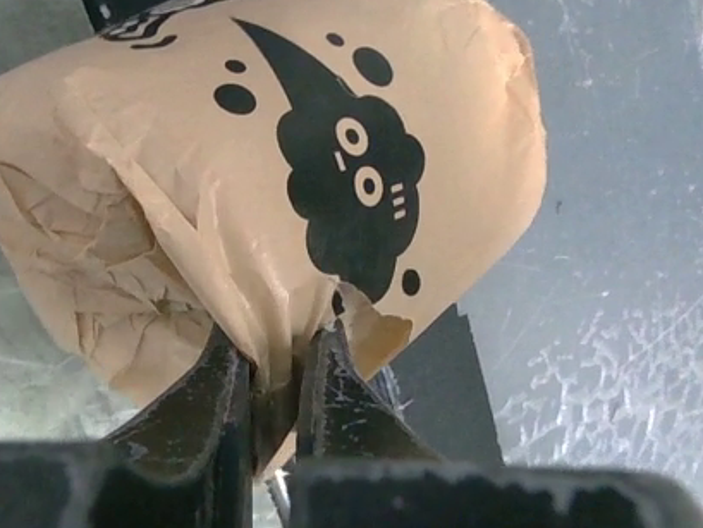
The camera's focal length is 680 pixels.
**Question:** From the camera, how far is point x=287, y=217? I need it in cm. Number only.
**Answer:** 12.4

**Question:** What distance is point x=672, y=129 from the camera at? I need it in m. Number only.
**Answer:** 0.424

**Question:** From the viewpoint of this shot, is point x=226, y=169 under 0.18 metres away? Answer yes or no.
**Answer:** yes

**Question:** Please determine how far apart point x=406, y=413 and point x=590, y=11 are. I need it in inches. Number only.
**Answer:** 9.1

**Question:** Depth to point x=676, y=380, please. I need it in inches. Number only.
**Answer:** 18.2

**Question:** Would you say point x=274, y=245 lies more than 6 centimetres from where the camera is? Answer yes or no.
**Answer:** yes

